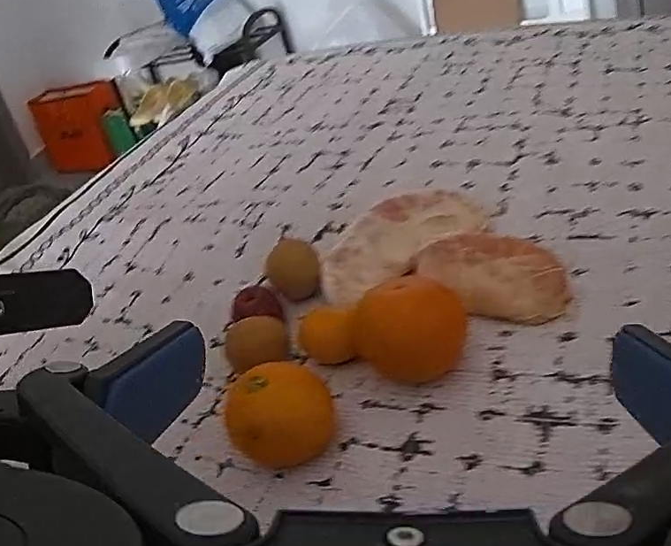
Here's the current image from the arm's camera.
How far off is pixel column 317, row 79 from pixel column 199, row 296? Answer in cm. No need to be exact.

28

How far off is pixel column 111, row 108 from pixel column 636, row 6? Answer in cm. No need to be exact.

181

How far off is pixel column 381, row 364 from pixel column 589, row 345? Answer in cm. No need to be exact.

8

If I'm looking through this camera, how far away is pixel column 354, row 101? Answer in cm. No need to be exact.

48

What's the distance to pixel column 111, row 108 from the camera position? Answer in cm. No need to be exact.

229

Do you think pixel column 317, row 79 or pixel column 589, row 345 is closer to the camera?

pixel column 589, row 345

From where this photo was taken, how far away is pixel column 199, row 296? Answer in cm. No need to be exact.

34

